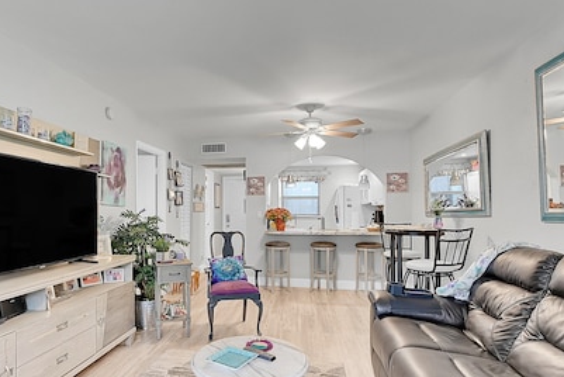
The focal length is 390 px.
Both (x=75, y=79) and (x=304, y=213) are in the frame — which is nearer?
(x=75, y=79)

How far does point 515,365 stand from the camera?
212cm

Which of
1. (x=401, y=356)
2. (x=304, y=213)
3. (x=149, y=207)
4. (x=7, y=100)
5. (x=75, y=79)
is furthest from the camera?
(x=304, y=213)

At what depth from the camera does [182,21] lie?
2.62 m

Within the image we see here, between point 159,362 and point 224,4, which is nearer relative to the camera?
point 224,4

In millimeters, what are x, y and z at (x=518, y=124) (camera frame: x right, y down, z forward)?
(1808, -488, 3338)

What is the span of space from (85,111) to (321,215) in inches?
239

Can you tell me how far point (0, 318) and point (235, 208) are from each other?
275 inches

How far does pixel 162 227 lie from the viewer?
5587 millimetres

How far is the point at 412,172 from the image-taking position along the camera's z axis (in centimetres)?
635

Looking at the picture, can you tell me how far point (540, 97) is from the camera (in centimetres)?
301

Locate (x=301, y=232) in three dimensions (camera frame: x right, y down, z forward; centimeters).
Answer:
(28, 72, 636)

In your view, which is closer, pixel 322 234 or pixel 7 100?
pixel 7 100

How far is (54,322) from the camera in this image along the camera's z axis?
236 centimetres

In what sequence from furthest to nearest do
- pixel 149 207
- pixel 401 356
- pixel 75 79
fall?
1. pixel 149 207
2. pixel 75 79
3. pixel 401 356

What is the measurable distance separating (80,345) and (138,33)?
2.28 m

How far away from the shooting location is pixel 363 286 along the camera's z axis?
6.34 metres

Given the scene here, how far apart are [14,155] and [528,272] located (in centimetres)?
332

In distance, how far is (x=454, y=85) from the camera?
168 inches

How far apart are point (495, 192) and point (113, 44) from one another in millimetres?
3452

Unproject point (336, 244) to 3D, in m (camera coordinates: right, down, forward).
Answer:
(0.85, 0.91, 6.49)

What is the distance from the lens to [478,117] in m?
4.04

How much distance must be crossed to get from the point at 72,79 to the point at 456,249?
4.34 meters
